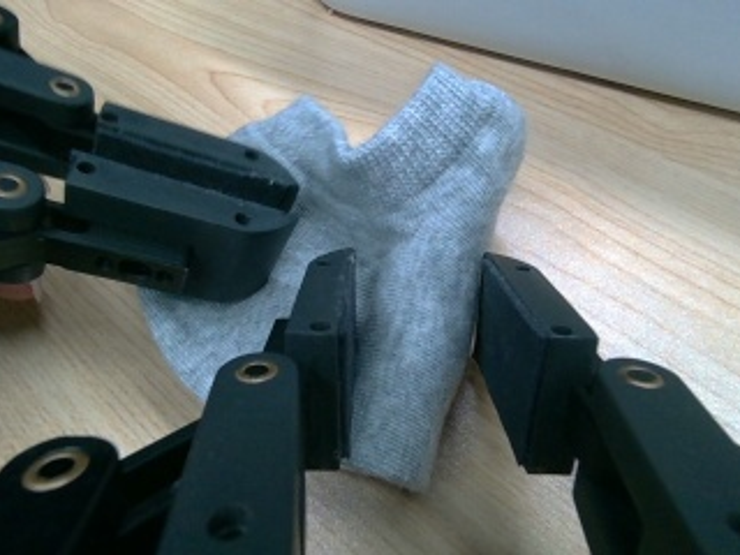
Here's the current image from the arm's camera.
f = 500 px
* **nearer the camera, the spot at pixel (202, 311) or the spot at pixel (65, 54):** spot at pixel (202, 311)
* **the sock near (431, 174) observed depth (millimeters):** 89
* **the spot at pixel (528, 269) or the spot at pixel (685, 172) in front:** spot at pixel (528, 269)
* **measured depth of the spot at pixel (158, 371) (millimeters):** 123
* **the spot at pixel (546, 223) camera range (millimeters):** 130
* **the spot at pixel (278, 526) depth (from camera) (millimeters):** 43
